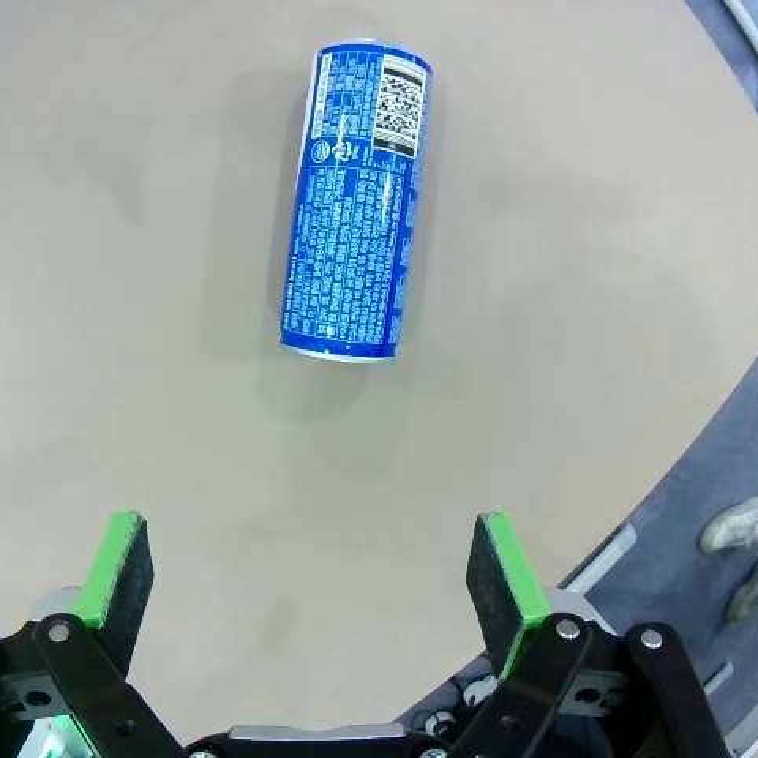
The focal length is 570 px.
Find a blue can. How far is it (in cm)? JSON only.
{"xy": [368, 95], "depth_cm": 20.7}
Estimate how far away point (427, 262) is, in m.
0.280
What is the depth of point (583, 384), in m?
0.305
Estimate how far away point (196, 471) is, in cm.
29.0
